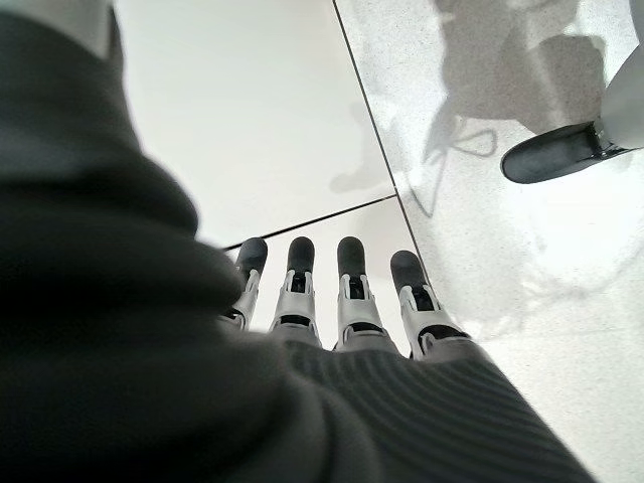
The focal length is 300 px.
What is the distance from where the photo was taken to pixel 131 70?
16.4 cm

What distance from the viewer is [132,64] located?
0.165 m

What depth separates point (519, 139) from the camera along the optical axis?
0.401 m
